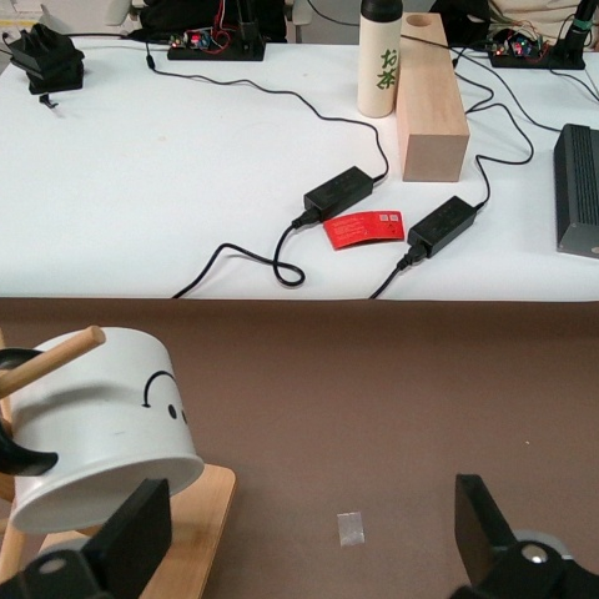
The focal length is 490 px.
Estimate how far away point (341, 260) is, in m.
0.691
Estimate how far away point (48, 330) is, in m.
0.599
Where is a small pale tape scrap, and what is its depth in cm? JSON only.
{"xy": [350, 529], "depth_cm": 47.6}
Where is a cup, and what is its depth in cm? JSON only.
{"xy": [94, 418], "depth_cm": 23.9}
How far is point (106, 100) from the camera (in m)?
0.898
